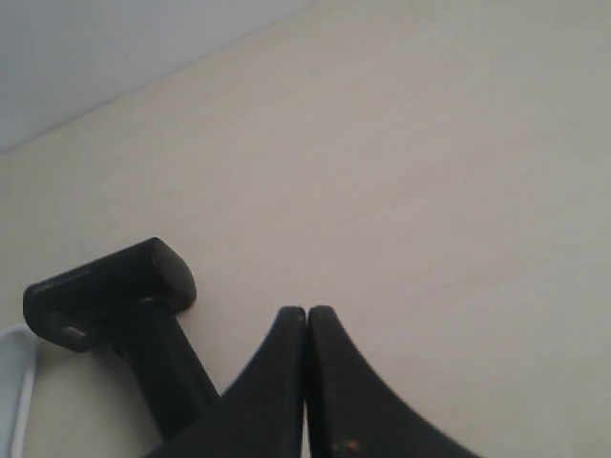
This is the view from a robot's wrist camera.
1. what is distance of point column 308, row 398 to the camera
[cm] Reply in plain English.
I'd estimate 10.4cm.
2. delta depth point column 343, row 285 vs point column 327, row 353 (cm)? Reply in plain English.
I'd say 22.5cm.
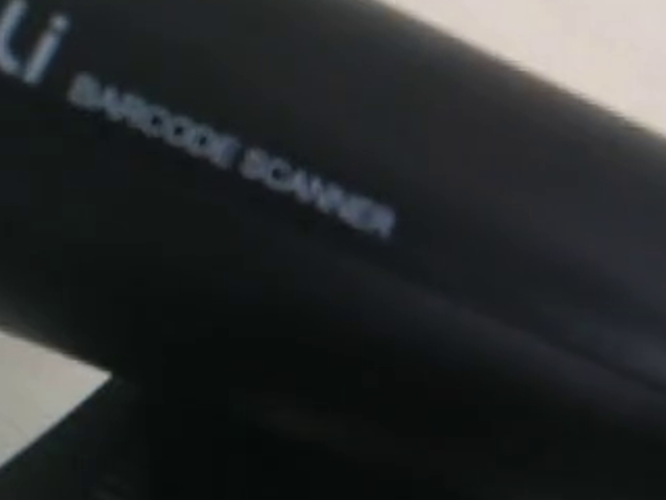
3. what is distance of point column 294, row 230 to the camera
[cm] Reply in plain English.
I'd estimate 7.7cm.
